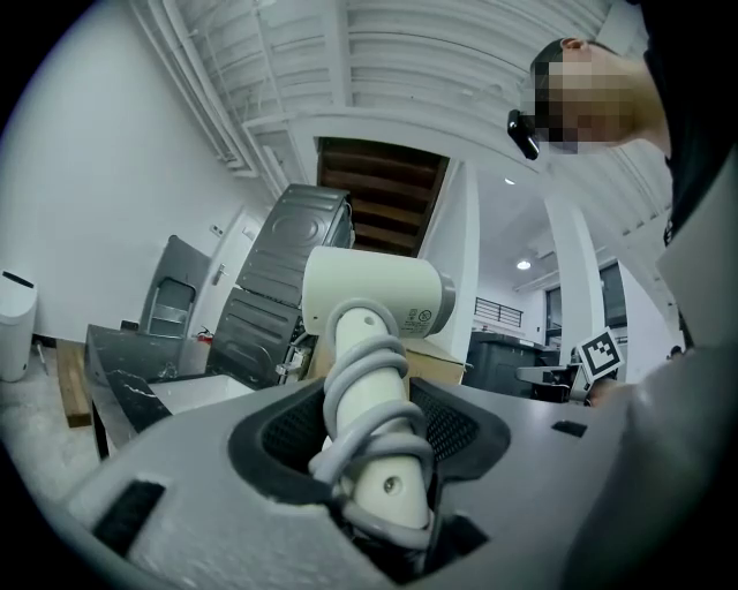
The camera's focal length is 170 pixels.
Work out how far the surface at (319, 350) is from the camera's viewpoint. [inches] The camera is 23.2 inches from the surface at (319, 350).
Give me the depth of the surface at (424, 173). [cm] About 147.5 centimeters.
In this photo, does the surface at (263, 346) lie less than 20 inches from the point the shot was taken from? No
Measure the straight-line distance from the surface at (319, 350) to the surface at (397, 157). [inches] They're about 73.0 inches apart.
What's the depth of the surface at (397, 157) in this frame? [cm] It's 147.0 centimeters away.
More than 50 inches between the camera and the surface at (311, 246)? No
